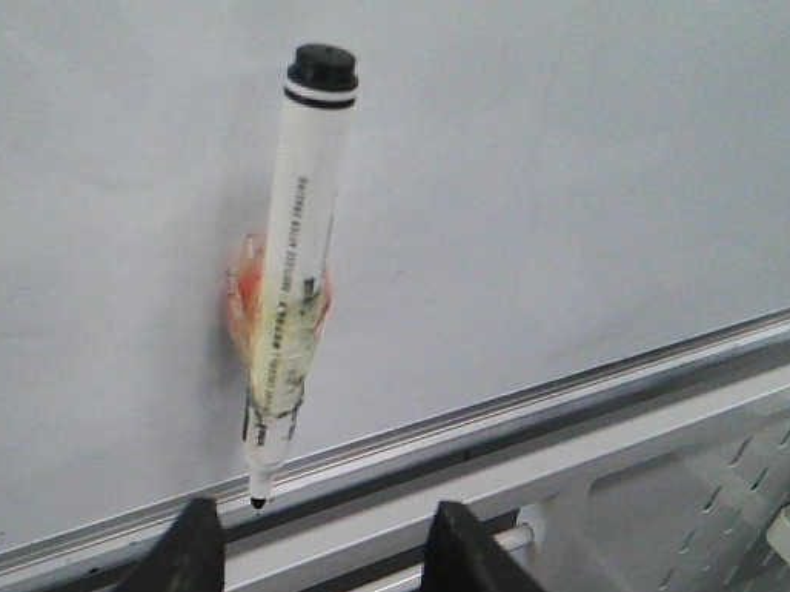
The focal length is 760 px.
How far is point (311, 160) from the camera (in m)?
0.169
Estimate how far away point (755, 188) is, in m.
0.278
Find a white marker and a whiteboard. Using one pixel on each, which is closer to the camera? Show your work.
White marker: at (320, 85), depth ≈ 16.0 cm
Whiteboard: at (580, 180), depth ≈ 23.7 cm
Depths: 16.0 < 23.7
Closer: white marker
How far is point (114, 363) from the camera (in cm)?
20.6
